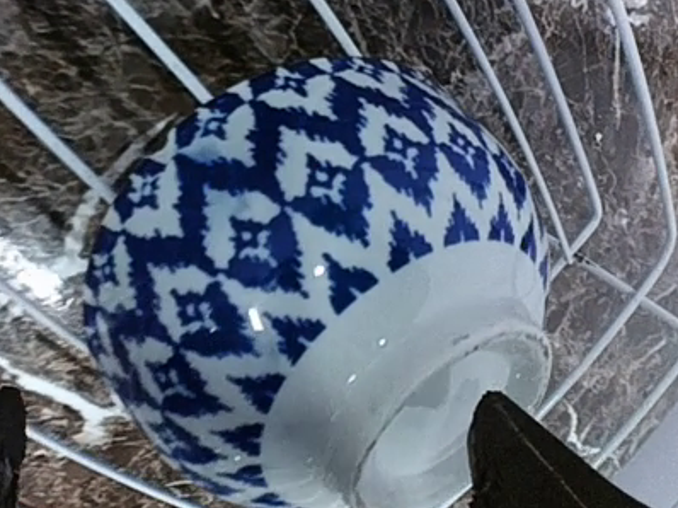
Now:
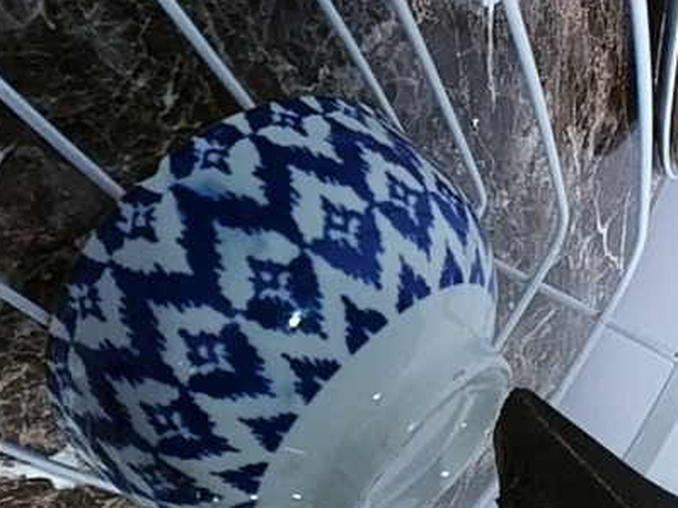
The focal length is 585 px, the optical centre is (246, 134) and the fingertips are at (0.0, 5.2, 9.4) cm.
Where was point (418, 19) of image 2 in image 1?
[546, 33]
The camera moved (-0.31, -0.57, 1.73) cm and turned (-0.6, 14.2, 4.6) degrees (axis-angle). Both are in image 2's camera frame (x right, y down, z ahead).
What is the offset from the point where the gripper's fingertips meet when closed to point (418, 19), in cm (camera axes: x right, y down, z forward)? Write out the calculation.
Match in image 1: (546, 33)
Lens distortion: too large to triangulate
Estimated depth ≈ 18.3 cm
Right of the camera ≈ 5.6 cm
Down from the camera ≈ -3.7 cm
Offset = (right, down, depth) - fingertips = (5.6, -3.7, 18.3) - (0.0, 5.2, 9.4) = (5.6, -8.9, 8.9) cm
Between the fingers? no
